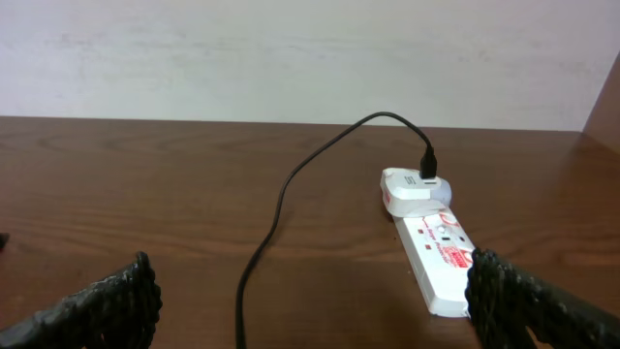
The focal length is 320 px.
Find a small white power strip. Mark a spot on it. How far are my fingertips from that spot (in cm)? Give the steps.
Where the fingertips would meet: at (306, 288), depth ≈ 9.5 cm
Small white power strip: at (438, 245), depth ≈ 30.1 cm
Forward = object depth - fingertip depth = 30.1 - 9.5 = 20.6 cm
Right of the fingertips ≈ 12.6 cm
Down from the fingertips ≈ 3.5 cm
Distance = sqrt(forward^2 + right^2 + down^2) = sqrt(20.6^2 + 12.6^2 + 3.5^2) = 24.4 cm
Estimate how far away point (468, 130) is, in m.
0.603
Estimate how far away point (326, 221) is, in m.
0.370
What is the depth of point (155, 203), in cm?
39.9
